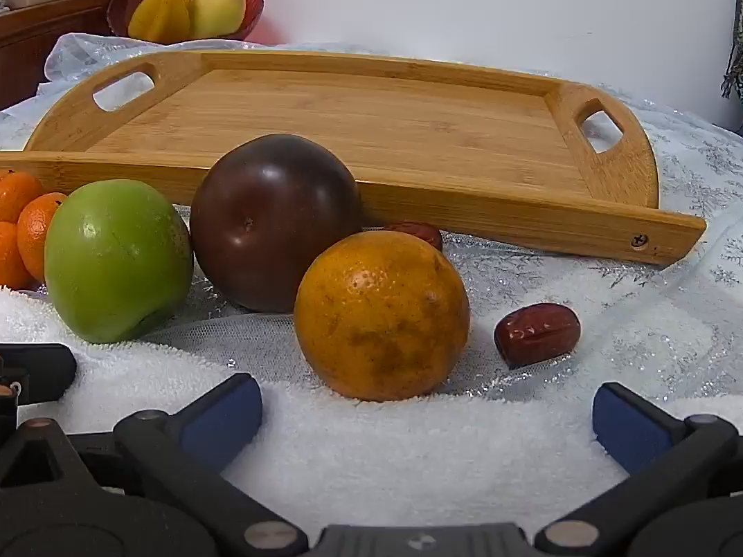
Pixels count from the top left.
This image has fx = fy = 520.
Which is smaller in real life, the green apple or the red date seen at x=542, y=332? The red date
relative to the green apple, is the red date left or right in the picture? Right
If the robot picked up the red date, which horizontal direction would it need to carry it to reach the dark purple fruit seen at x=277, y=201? Left
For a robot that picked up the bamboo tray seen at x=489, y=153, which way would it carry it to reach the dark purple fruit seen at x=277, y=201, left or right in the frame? Left
